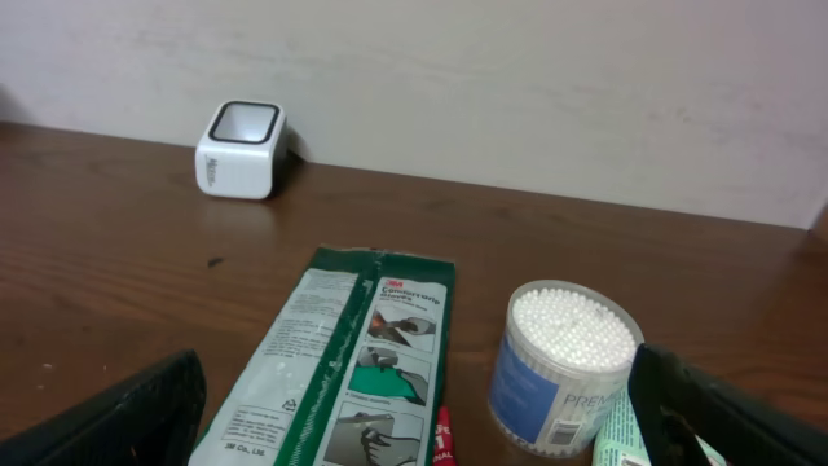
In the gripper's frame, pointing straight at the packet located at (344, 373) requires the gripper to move down.
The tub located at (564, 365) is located 16.2 centimeters from the end effector's fingertips.
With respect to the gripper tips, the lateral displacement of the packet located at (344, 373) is 4.4 centimeters to the left.
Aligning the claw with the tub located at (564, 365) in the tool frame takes 8.4 centimeters to the right and 9.0 centimeters down.
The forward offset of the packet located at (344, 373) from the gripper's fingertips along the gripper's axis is 14.2 centimeters.
